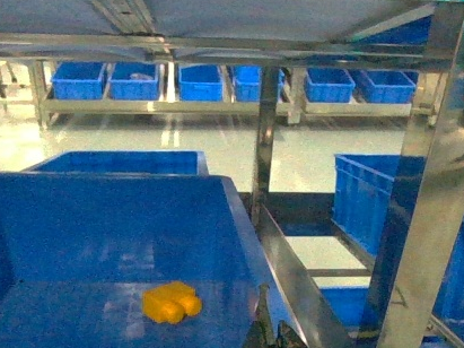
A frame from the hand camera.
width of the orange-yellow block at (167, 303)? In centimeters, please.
About 7.2 cm across.

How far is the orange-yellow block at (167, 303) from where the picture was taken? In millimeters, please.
Its depth is about 593 mm.

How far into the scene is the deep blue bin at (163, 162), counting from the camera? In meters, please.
1.075 m or so.

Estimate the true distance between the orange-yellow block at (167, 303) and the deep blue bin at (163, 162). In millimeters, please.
Best guess: 555 mm.

